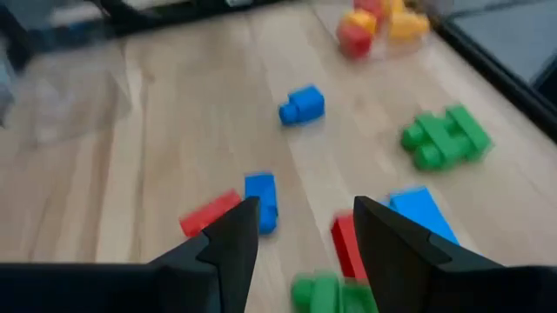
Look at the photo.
Prompt: With 300 millimetres more along my pointing direction, would I still be short of the small blue block seen at (259, 182)?
Response: no

Prompt: What would it take, sideways and vertically, for the arm to point at the red block seen at (200, 218) (mm)? Number only. Use signs: + is left and down.
Response: [91, 99]

Prompt: Horizontal alignment with the small blue block seen at (259, 182) requires moving which way, left or right?
Response: left

